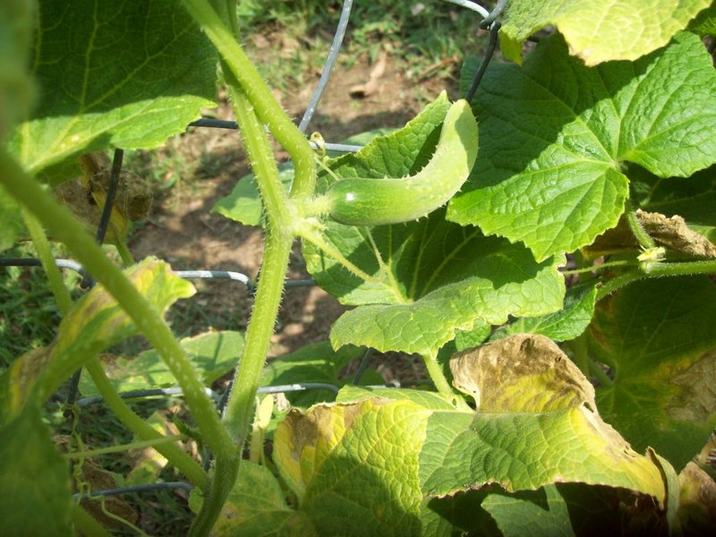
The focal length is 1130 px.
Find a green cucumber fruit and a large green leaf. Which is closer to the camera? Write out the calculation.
Green cucumber fruit: pixel (411, 187), depth: about 49.1 cm
Large green leaf: pixel (423, 262), depth: about 58.7 cm
Compare the depths: 49.1 < 58.7
Answer: green cucumber fruit
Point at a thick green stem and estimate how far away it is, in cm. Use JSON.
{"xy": [145, 428], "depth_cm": 46.9}
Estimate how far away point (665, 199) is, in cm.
60.0
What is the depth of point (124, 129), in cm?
48.6
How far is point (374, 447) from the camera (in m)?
0.493
